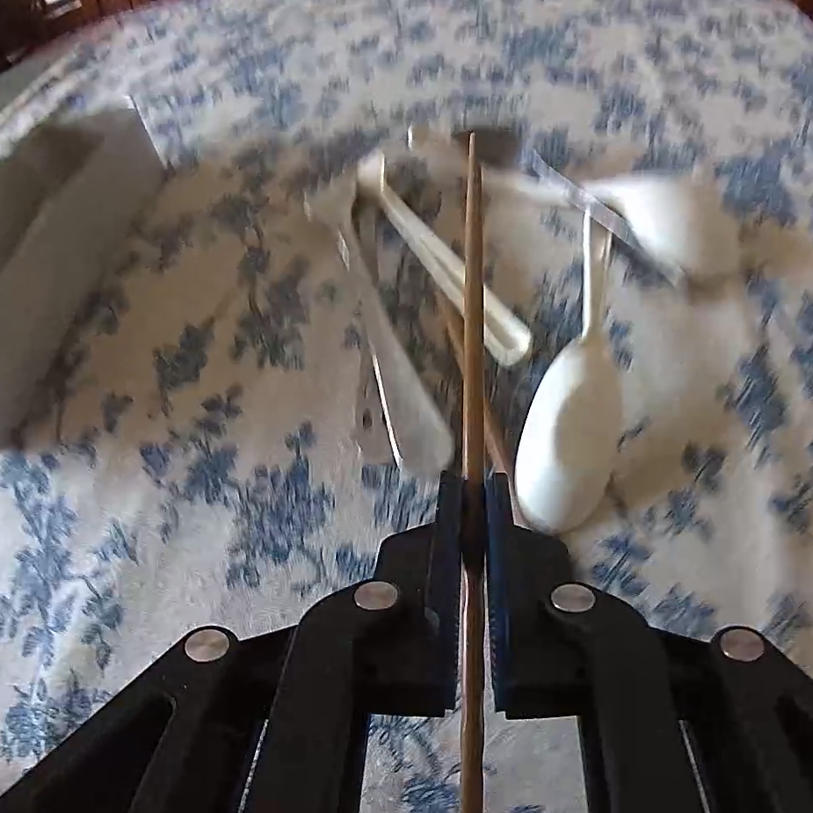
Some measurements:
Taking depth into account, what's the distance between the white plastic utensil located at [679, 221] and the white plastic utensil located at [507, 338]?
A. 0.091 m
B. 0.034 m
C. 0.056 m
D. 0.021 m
A

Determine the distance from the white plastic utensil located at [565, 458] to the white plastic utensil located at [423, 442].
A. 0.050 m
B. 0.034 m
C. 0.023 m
A

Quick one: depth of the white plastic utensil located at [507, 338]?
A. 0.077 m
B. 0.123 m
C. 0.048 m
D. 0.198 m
D

